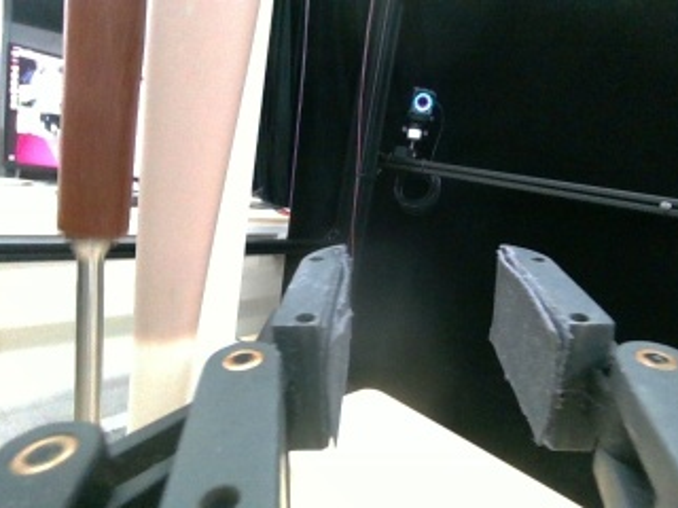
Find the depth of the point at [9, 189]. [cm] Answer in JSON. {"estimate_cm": 140.0}
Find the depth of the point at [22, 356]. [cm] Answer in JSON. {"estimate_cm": 130.3}
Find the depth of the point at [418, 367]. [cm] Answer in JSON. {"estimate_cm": 144.3}
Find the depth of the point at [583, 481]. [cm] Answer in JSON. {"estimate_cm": 109.4}
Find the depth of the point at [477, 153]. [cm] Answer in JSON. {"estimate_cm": 127.7}
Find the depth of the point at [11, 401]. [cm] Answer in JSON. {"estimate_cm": 132.3}
